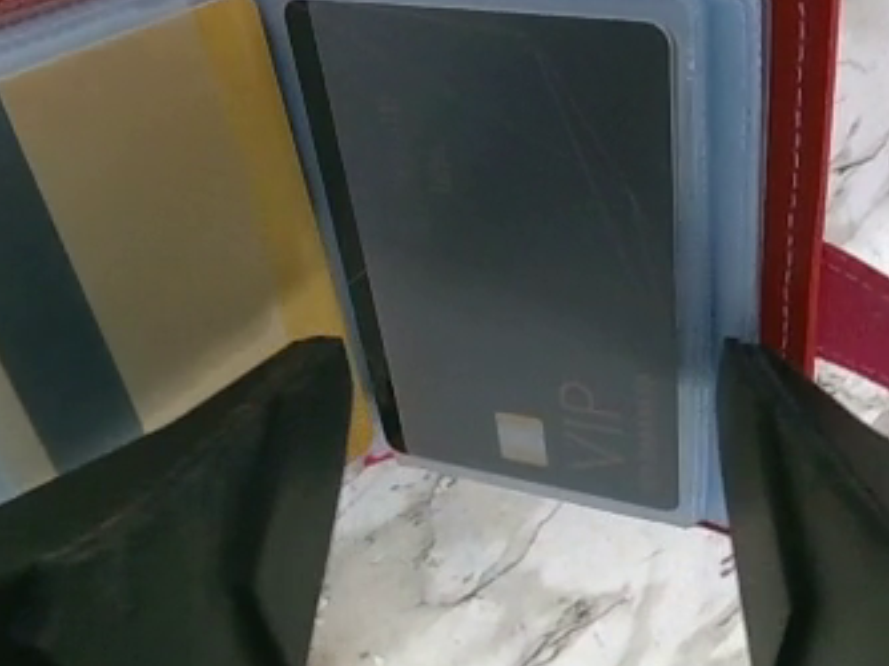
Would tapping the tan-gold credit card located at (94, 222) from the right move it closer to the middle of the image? no
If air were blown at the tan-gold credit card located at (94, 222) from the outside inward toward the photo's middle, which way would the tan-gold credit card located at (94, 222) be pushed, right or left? right
